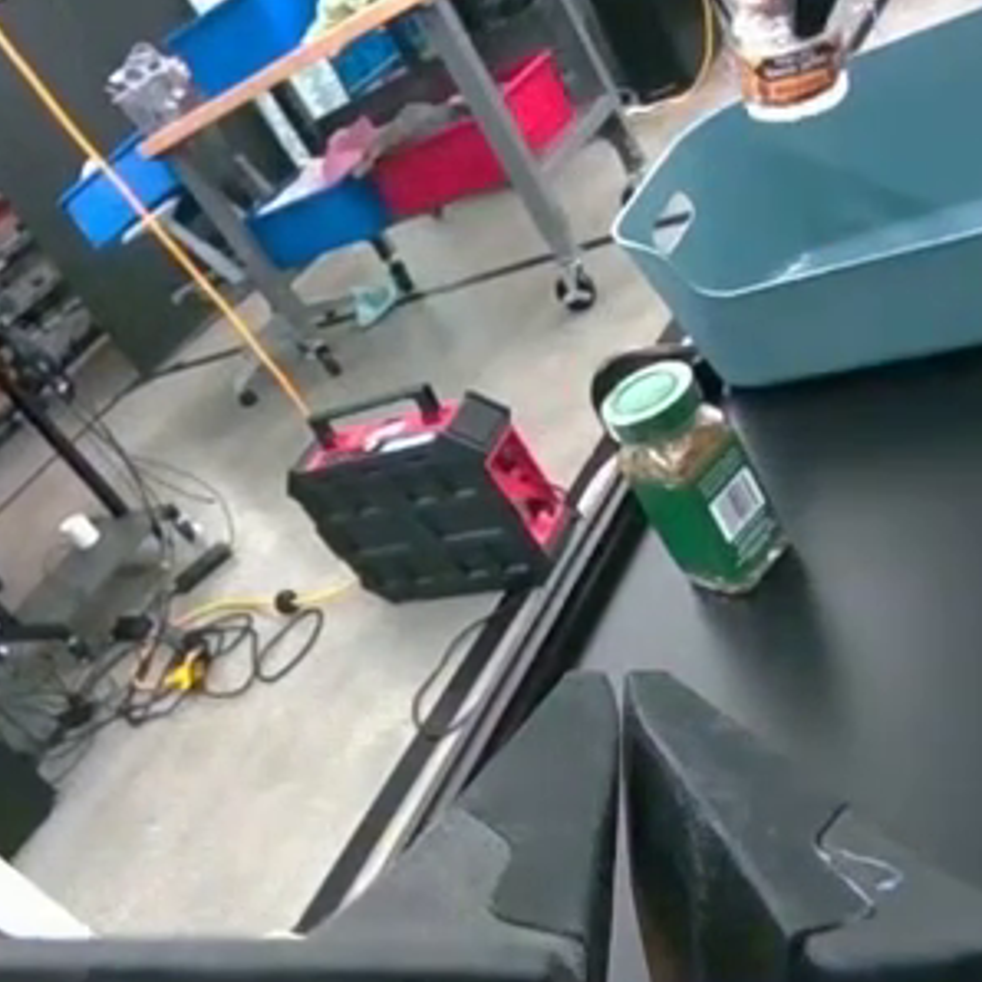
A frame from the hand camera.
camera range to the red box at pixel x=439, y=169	11 ft
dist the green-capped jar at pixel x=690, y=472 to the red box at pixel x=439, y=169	10 ft
